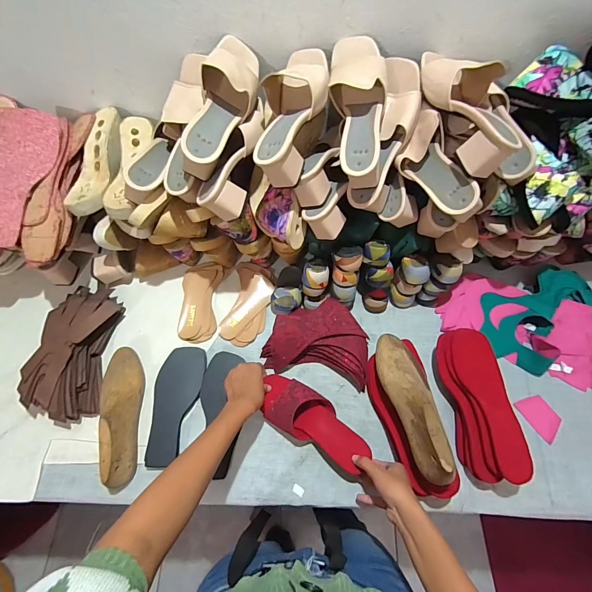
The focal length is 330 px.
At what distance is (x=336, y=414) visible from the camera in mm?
615

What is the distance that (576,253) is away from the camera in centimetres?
68.2

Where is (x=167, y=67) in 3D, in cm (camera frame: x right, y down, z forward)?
(-22.4, -40.1, 58.0)

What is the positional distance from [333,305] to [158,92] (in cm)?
52.1

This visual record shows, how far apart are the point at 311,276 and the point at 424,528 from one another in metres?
0.41

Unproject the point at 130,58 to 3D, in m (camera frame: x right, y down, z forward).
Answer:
(-0.285, -0.408, 0.569)

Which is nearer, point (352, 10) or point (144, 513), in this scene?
point (144, 513)

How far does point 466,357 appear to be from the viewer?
588 mm

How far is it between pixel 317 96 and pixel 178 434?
0.60 m

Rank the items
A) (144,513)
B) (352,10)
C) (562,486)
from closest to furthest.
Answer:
(144,513) → (352,10) → (562,486)

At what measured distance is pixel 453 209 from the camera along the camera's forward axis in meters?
0.49

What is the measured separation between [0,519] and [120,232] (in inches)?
46.61

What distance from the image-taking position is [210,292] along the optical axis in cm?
71.6

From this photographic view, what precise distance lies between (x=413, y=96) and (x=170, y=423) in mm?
678

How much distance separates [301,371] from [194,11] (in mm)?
620

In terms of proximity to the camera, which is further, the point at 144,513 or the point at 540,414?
the point at 540,414

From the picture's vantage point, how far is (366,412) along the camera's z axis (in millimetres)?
615

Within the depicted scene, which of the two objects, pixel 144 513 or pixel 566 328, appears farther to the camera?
pixel 566 328

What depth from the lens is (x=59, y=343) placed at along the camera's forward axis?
61.7cm

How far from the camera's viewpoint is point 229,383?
1.807 ft

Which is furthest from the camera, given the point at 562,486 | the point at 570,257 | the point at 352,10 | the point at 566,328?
the point at 570,257

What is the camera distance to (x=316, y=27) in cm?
51.5

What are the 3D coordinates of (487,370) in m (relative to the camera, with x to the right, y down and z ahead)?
(0.335, 0.131, 0.581)
